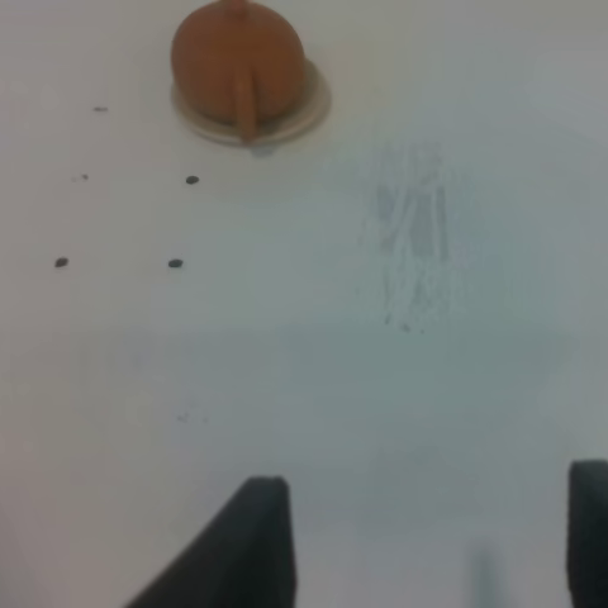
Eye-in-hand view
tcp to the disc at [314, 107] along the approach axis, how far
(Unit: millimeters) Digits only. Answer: 445
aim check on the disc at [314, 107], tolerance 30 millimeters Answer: No
